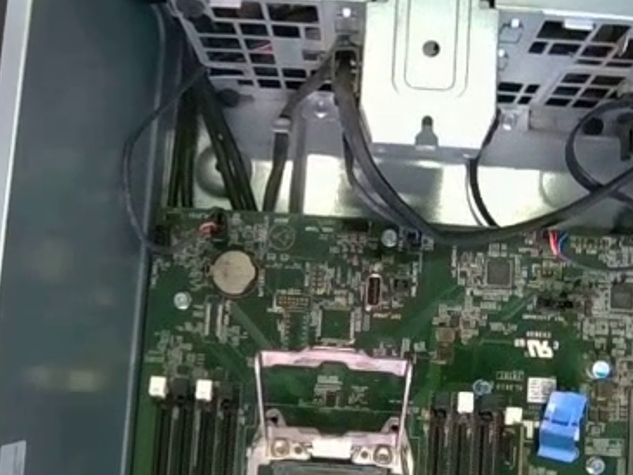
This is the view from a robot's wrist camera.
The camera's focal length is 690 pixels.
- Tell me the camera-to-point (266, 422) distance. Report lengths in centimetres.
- 30.6 centimeters.
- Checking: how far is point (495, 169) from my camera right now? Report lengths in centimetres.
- 34.2 centimeters.
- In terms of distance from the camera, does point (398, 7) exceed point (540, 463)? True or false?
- False.
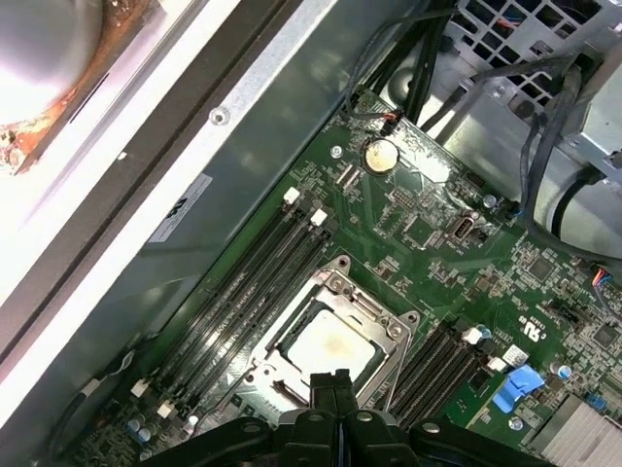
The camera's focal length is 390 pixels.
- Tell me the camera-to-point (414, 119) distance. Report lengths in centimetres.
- 25.1 centimeters.
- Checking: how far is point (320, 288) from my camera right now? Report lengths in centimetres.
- 23.9 centimeters.
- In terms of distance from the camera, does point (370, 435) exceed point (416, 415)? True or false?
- False.
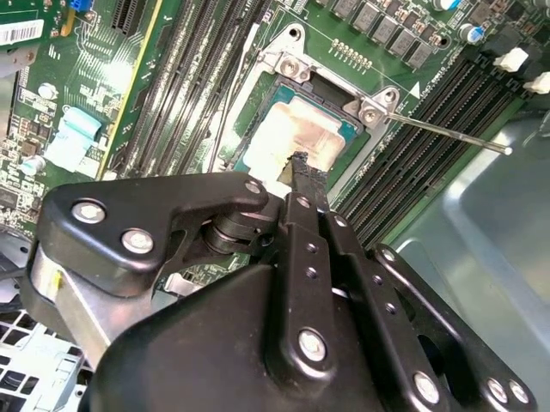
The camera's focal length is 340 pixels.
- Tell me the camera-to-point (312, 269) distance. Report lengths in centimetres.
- 8.4 centimeters.
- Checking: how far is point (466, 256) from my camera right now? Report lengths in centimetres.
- 16.9 centimeters.
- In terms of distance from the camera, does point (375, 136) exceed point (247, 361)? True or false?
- True.
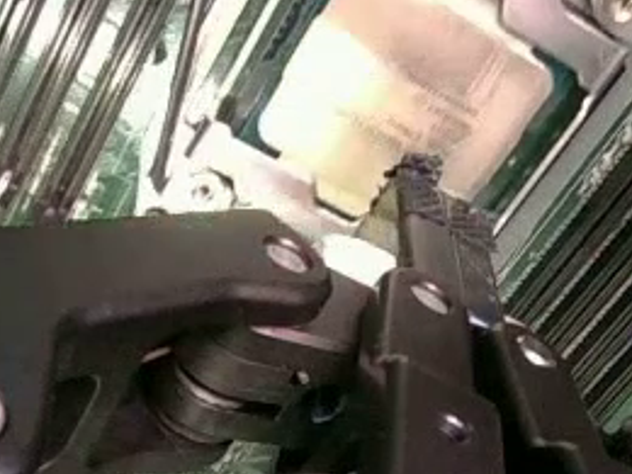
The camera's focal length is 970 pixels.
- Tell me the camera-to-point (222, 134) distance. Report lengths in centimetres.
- 18.1 centimeters.
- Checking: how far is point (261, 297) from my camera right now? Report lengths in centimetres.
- 10.6 centimeters.
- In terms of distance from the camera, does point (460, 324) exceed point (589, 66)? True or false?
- False.
